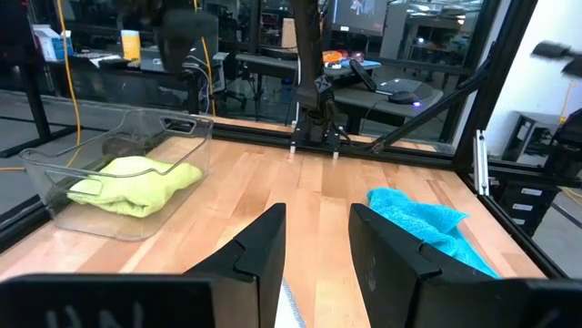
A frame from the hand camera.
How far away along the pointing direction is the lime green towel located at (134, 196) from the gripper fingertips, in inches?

around 9.7 in

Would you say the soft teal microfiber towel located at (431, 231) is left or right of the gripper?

right

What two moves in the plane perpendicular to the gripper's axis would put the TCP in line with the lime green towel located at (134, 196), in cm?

21.8 cm left / 10.9 cm down

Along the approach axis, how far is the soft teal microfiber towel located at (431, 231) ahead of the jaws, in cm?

around 24.9 cm

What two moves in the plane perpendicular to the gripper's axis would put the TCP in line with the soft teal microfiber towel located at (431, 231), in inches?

6.9 in right / 6.4 in down

